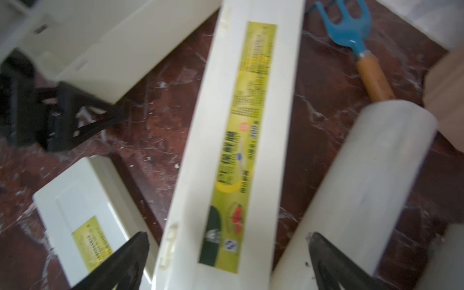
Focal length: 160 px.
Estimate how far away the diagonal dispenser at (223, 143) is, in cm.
13.9
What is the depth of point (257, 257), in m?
0.122
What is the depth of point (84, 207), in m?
0.188
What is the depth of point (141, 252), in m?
0.089
